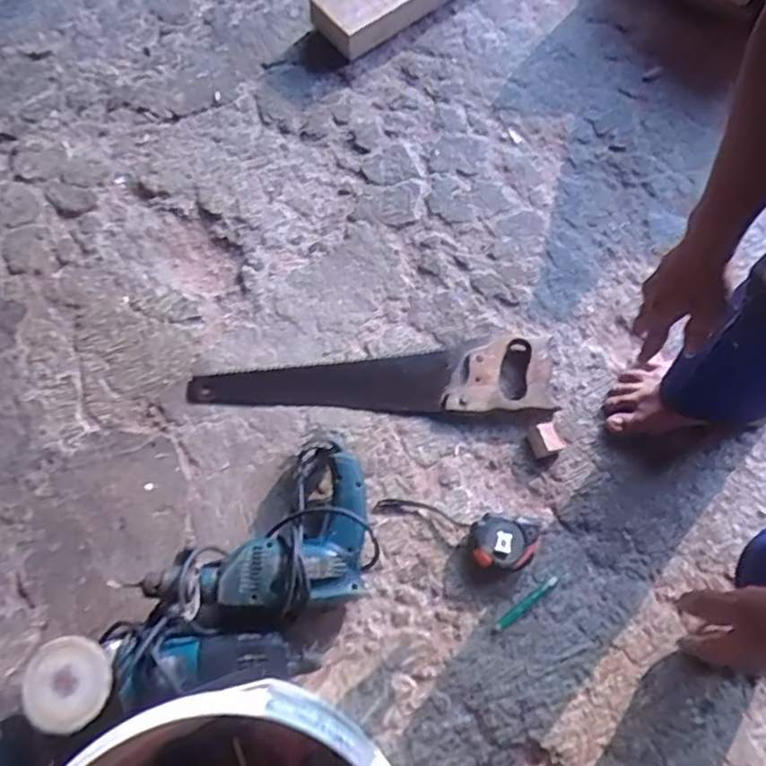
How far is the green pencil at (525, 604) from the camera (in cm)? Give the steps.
Edge pixels: (493, 631), (558, 577)
True span across the line of sight: about 10.9 cm
Span in the image = sqrt((558 - 493)^2 + (631 - 577)^2) = 85 px
Focal length: about 660 px
Distance = focal length * true span / span in the image = 660 * 10.9 / 85 = 84.6 cm
